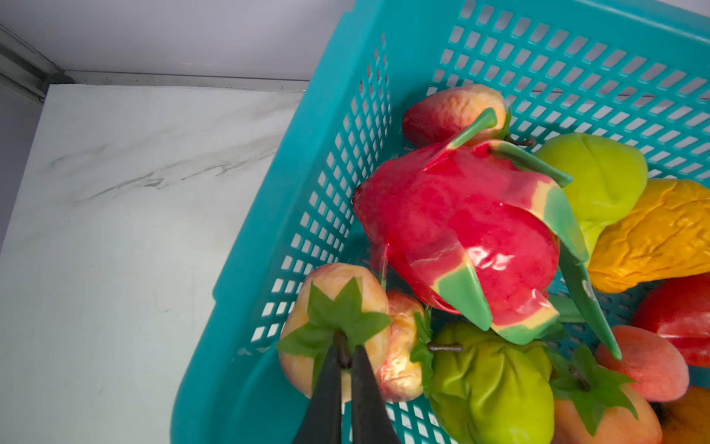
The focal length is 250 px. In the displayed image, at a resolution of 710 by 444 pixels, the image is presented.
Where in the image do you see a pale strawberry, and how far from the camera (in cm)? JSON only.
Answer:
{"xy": [365, 284], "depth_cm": 11.3}

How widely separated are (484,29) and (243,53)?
19.4 cm

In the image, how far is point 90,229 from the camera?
211 millimetres

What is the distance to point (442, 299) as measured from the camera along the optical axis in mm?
134

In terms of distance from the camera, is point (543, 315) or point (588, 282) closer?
point (543, 315)

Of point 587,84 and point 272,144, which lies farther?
point 272,144

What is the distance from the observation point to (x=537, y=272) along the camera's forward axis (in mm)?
121

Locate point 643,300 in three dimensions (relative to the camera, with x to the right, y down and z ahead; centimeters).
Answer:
(21.8, 5.7, 18.4)

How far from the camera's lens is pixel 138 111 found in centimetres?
23.4

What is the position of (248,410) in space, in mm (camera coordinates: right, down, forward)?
(-43, 78, 108)

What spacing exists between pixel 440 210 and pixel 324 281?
63mm

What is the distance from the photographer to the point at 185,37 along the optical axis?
0.701 feet

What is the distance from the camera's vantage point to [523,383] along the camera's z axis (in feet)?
0.42

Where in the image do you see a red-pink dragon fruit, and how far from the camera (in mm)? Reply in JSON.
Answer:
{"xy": [460, 230], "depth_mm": 115}

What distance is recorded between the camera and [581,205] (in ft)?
0.49

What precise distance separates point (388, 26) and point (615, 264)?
208mm

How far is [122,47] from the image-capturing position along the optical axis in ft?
0.74

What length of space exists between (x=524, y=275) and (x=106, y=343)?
0.29 metres

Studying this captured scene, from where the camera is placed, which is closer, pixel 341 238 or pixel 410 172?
pixel 410 172
